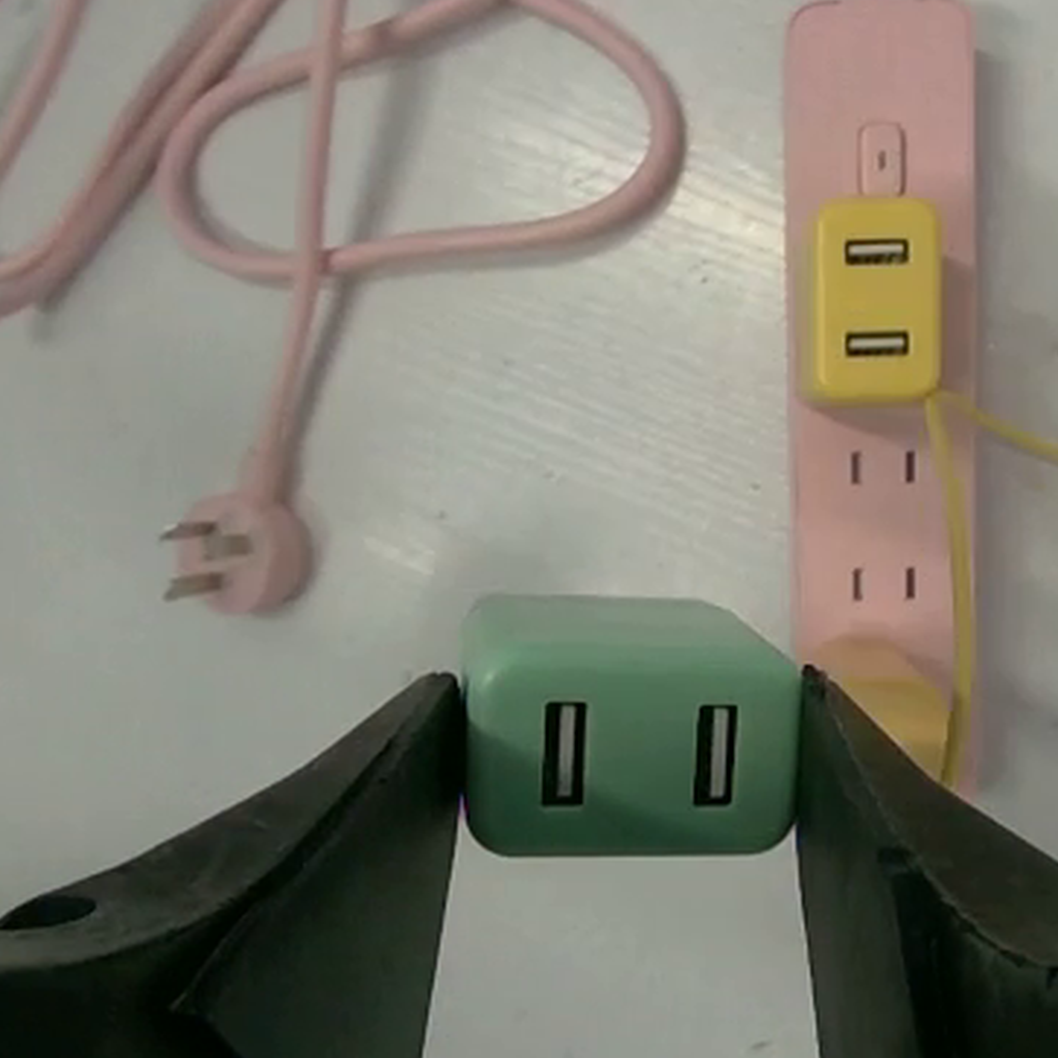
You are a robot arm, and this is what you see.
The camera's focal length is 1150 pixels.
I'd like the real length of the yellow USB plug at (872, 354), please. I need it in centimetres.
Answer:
around 4.0 cm
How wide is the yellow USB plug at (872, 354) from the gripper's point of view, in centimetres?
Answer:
around 2.4 cm
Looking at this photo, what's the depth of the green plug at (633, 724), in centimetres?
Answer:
around 13.1 cm
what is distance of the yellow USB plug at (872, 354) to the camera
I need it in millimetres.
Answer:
around 227 mm
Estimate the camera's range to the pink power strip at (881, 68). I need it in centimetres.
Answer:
around 26.2 cm
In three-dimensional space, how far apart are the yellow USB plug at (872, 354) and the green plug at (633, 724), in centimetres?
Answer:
around 12.2 cm
